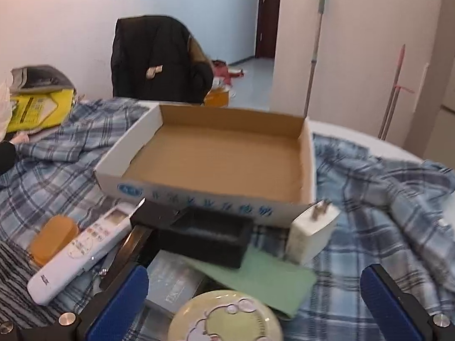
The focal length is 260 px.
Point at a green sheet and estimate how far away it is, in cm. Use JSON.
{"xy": [274, 280], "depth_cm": 19.1}
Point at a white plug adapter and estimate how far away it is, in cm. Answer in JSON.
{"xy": [314, 232], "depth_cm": 19.8}
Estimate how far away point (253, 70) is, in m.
3.363
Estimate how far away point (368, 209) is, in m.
0.270
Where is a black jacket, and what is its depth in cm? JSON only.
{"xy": [160, 60], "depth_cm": 124.6}
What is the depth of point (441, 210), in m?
0.279
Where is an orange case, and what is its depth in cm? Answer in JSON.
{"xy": [53, 234], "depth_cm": 20.4}
